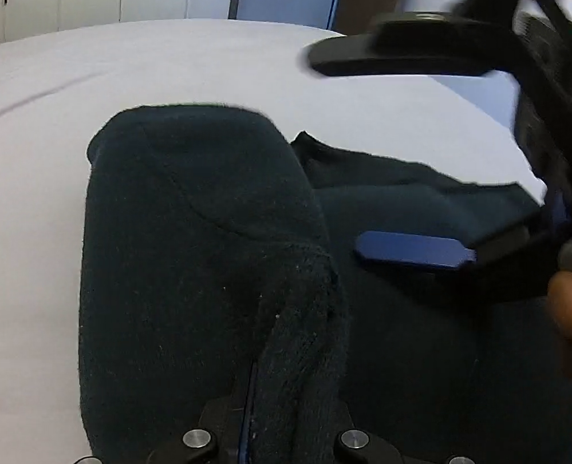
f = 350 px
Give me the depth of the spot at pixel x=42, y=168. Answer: About 10.4 inches from the camera.
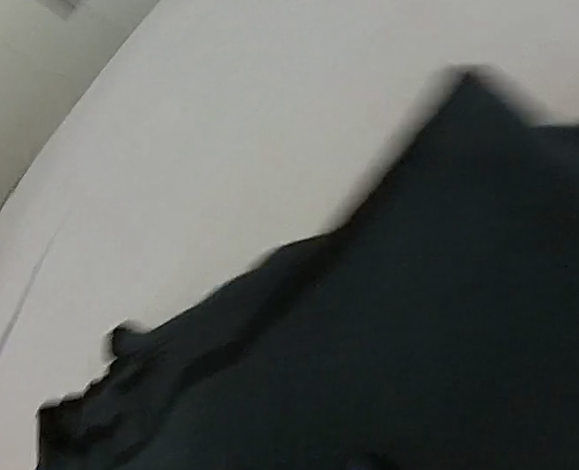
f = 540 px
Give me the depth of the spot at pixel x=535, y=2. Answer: About 8.0 inches from the camera.
